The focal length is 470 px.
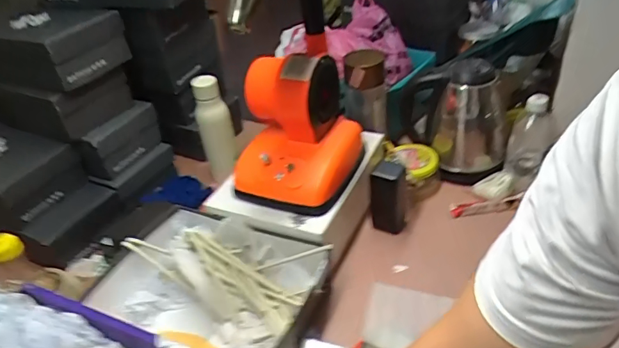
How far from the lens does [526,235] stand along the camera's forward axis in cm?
27.9

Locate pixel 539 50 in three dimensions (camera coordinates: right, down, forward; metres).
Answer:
(0.453, -0.244, 0.932)

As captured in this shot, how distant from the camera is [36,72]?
76.4cm

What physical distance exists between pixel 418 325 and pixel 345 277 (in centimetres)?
23.3

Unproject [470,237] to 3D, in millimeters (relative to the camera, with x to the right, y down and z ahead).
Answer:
(283, 112, 829)

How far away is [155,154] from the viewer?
3.223ft

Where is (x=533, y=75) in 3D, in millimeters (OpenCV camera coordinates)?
(510, -224, 1077)

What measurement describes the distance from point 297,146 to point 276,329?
0.974 ft

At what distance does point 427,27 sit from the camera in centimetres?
114.3

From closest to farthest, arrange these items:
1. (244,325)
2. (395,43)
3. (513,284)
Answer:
(513,284), (244,325), (395,43)

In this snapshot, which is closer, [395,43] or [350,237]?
[350,237]

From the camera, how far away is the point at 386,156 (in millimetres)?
922

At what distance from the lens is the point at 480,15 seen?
3.990ft

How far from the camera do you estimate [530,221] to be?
10.95 inches

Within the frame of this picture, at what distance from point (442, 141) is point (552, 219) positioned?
28.62 inches

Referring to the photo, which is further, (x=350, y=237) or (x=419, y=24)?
(x=419, y=24)

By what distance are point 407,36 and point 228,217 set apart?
24.71 inches

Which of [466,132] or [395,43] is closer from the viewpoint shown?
[466,132]

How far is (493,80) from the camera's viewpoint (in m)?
0.855

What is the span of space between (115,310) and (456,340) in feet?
1.842

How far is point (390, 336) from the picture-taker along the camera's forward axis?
57.9 centimetres

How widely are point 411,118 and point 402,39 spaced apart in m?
0.193

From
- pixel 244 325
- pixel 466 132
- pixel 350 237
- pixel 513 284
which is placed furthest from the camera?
pixel 466 132
